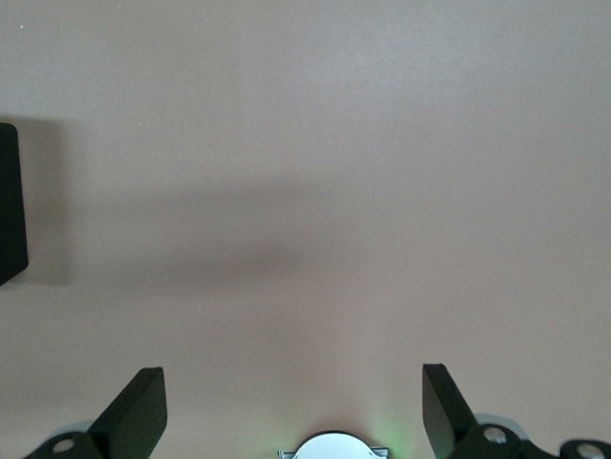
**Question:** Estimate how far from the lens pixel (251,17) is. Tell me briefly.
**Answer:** Roughly 57.9cm.

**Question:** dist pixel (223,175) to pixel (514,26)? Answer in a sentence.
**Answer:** It's about 45.1cm.

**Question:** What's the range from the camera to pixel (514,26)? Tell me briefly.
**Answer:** About 56.1cm.

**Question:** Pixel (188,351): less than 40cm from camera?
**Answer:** nope

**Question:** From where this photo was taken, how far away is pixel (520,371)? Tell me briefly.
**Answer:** Around 69.7cm.

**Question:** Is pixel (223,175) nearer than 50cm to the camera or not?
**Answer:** nope

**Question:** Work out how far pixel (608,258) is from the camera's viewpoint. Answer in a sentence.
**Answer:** I'd say 63.8cm.

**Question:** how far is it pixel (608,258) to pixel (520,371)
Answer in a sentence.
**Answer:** My estimate is 22.4cm.

